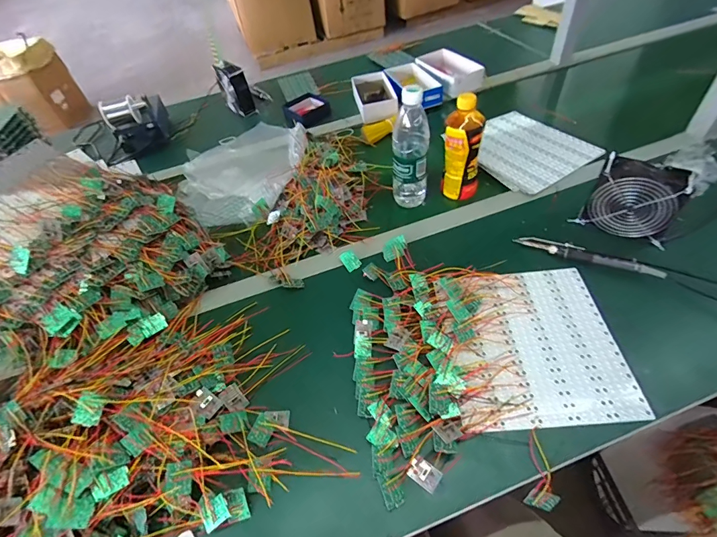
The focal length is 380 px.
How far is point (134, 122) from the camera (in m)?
0.95
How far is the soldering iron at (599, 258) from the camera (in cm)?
60.9
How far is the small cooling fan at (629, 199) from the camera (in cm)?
59.8
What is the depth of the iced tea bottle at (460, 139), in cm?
69.6
